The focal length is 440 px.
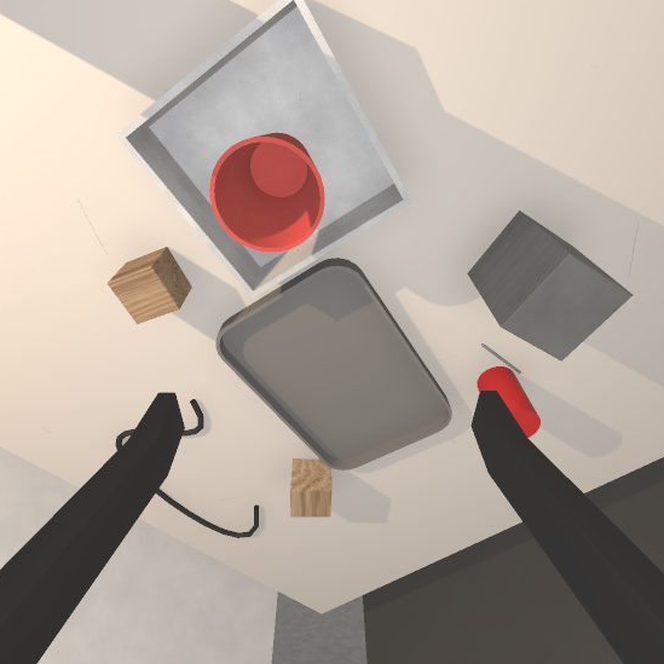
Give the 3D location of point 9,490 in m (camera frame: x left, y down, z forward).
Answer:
(0.464, 0.228, 0.632)

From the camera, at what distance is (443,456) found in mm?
550

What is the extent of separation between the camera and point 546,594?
0.670 meters

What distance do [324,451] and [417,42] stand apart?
0.422 m

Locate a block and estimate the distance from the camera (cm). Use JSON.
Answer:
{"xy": [310, 489], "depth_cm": 51.2}

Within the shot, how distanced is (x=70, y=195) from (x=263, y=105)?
7.10 inches

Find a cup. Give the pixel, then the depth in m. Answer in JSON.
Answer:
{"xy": [267, 192], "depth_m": 0.363}

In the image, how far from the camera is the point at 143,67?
0.320m

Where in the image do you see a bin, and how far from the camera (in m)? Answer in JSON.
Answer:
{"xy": [261, 103], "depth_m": 0.331}

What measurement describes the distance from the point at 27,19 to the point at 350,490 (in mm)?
561

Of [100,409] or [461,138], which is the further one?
[100,409]

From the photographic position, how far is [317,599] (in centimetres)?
73.8

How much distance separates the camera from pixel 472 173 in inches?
14.31

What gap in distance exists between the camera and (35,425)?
20.17 inches

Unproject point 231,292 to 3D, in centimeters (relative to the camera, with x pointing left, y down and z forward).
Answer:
(9.6, -3.8, 42.1)

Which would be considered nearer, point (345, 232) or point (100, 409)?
point (345, 232)

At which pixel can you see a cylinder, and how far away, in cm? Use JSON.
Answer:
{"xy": [511, 396], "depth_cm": 43.4}

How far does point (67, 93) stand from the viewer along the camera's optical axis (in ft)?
1.077

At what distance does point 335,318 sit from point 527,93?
243 mm

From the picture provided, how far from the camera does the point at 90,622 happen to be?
0.613 m

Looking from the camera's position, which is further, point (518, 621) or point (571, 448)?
point (518, 621)

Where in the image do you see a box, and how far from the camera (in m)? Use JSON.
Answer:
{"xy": [544, 288], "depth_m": 0.315}

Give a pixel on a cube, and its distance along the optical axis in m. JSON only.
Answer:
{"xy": [150, 286], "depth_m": 0.368}
